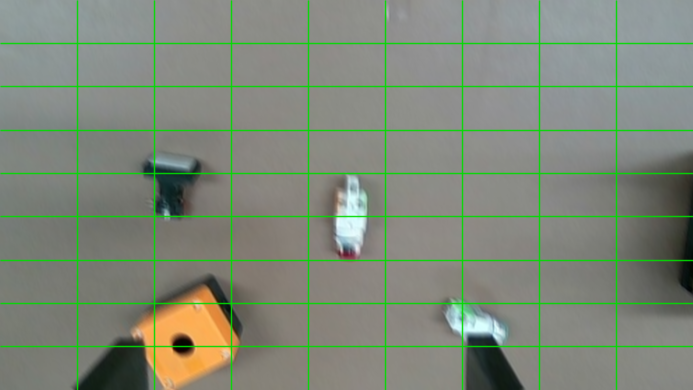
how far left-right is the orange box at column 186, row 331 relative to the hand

14.3 cm left

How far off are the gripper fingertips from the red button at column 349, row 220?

38.0 cm

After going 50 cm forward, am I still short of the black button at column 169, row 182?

No

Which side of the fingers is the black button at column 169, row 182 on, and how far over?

16.3 cm left

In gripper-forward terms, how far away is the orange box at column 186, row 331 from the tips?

34.7 cm

